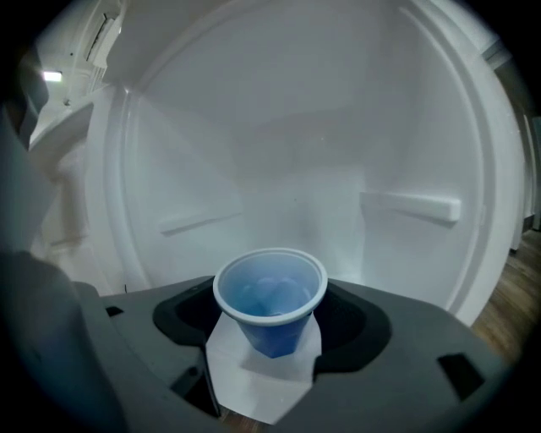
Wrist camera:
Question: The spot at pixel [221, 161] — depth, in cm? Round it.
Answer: Measured from the camera, the spot at pixel [221, 161] is 18 cm away.

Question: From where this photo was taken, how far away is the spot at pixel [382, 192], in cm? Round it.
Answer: In this image, the depth of the spot at pixel [382, 192] is roughly 15 cm.

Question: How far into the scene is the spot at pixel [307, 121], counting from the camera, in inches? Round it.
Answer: The z-distance from the camera to the spot at pixel [307, 121] is 6 in.

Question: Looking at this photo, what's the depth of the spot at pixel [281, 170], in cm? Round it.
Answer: Seen from the camera, the spot at pixel [281, 170] lies at a depth of 19 cm.

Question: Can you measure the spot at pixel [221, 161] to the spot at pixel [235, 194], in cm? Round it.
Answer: In the real scene, the spot at pixel [221, 161] and the spot at pixel [235, 194] are separated by 6 cm, point to point.

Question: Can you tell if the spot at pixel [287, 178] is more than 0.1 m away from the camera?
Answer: Yes.

